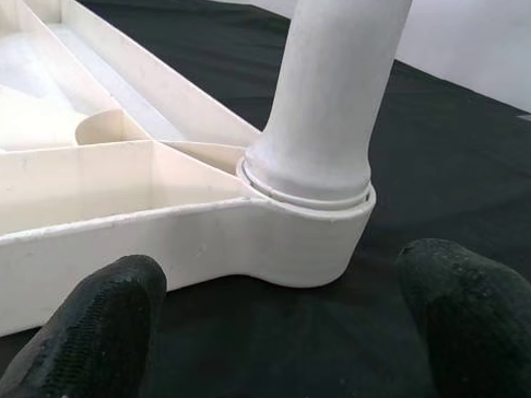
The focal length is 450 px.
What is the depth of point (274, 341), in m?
0.15
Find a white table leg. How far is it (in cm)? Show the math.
Location: (307, 161)
Endpoints: (283, 63), (384, 87)
Span in pixels = sqrt((384 - 283)**2 + (87 - 63)**2) = 104 px
Real span ~ 3.4 cm
Distance from the camera = focal length * real span / span in pixels = 450 * 3.4 / 104 = 14.7 cm
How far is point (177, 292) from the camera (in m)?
0.17
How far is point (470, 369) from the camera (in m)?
0.07
